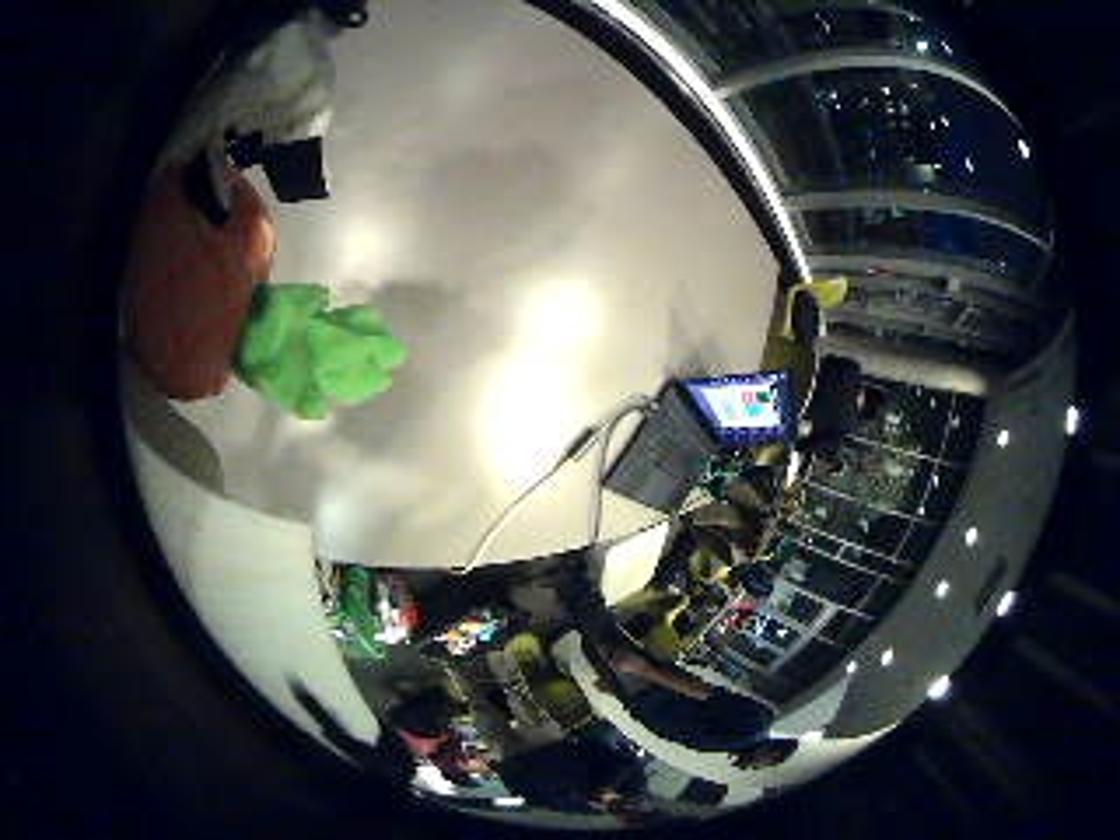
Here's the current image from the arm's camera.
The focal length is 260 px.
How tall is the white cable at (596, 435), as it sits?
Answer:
0.016 metres
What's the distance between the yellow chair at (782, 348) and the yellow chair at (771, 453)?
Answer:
2.298 metres
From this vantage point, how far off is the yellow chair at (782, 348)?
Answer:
1.036 metres
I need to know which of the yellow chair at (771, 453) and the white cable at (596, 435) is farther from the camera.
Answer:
The yellow chair
